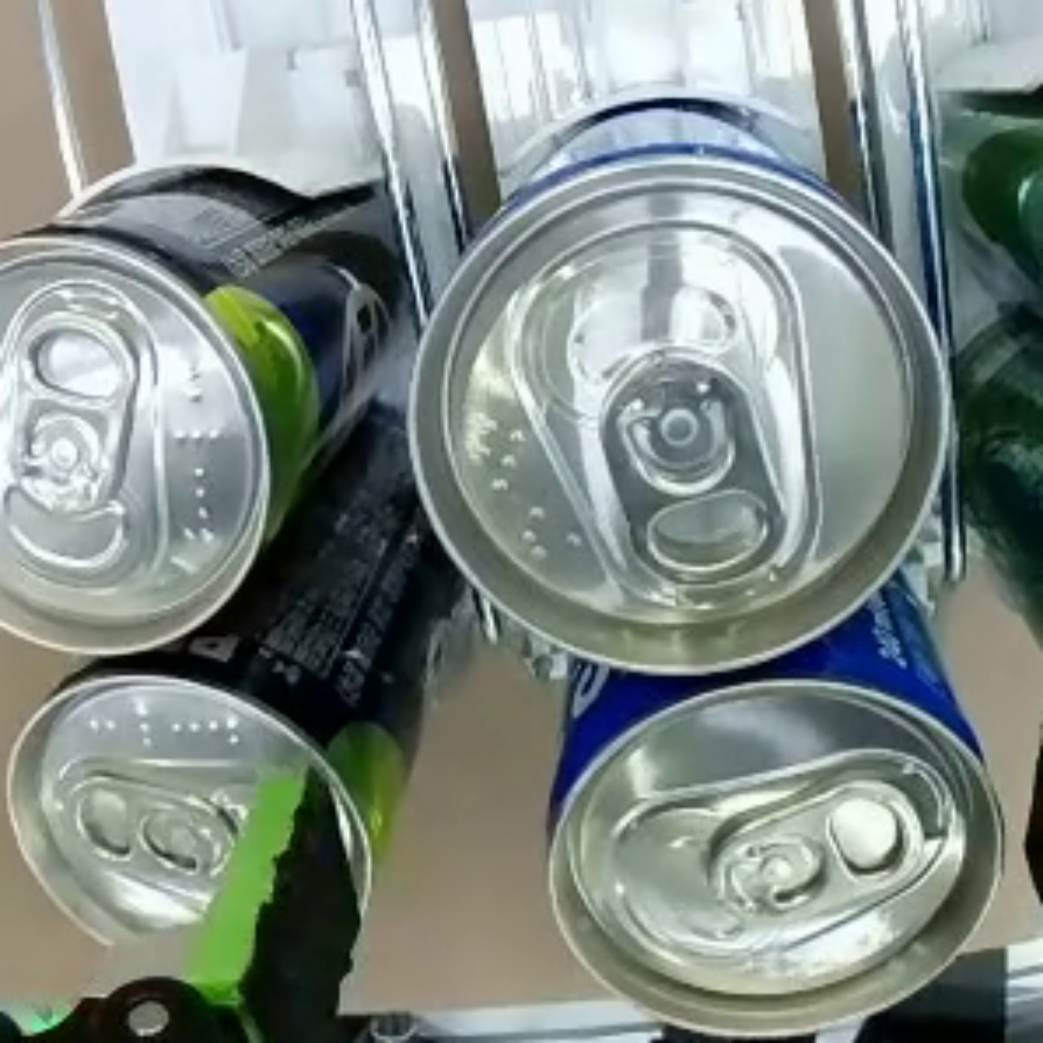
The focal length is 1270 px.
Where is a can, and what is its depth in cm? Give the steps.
Pixel: (775, 852)
Edge pixels: (552, 886), (985, 771)
Span in pixels = sqrt((985 - 552)^2 + (886 - 771)^2) = 448 px
Real span ≈ 4.9 cm
Depth = focal length * real span / span in pixels = 1270 * 4.9 / 448 = 13.9 cm
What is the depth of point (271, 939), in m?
0.113
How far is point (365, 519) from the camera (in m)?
0.203
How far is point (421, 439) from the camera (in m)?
0.120
